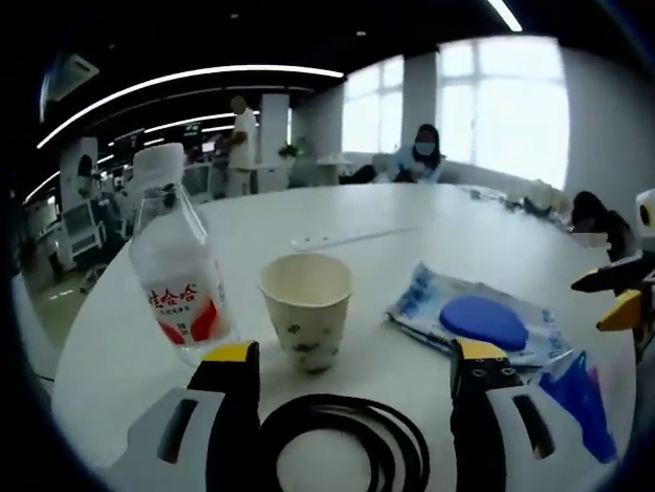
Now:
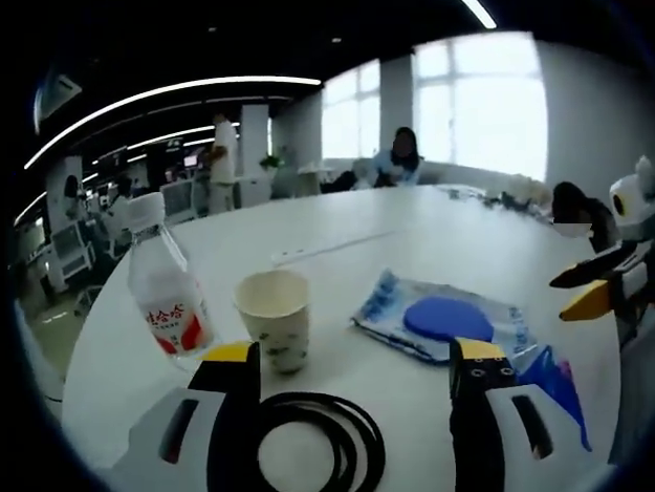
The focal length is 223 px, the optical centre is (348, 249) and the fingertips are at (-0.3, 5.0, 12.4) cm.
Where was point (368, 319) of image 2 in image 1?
[403, 314]
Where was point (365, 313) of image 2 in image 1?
[401, 308]
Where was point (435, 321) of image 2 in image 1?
[470, 320]
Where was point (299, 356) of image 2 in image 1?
[330, 353]
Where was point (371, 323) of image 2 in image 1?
[407, 319]
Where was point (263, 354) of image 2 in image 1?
[276, 352]
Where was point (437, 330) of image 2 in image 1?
[474, 330]
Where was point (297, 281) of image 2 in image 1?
[335, 267]
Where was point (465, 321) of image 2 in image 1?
[499, 322]
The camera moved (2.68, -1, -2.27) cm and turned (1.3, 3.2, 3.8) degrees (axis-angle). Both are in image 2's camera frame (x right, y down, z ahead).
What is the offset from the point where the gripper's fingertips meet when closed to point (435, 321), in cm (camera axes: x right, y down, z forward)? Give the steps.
Match in image 1: (470, 320)
Lens distortion: too large to triangulate
Estimated depth ~ 23.3 cm
Right of the camera ~ 10.0 cm
Down from the camera ~ 8.3 cm
Offset = (right, down, depth) - fingertips = (10.0, 8.3, 23.3) - (-0.3, 5.0, 12.4) = (10.3, 3.3, 10.9) cm
Between the fingers? no
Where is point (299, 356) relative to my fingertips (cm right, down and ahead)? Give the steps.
Match in image 1: (330, 353)
Lens distortion: too large to triangulate
Estimated depth ~ 18.1 cm
Right of the camera ~ -4.5 cm
Down from the camera ~ 9.6 cm
Offset = (right, down, depth) - fingertips = (-4.5, 9.6, 18.1) - (-0.3, 5.0, 12.4) = (-4.2, 4.6, 5.7) cm
Between the fingers? no
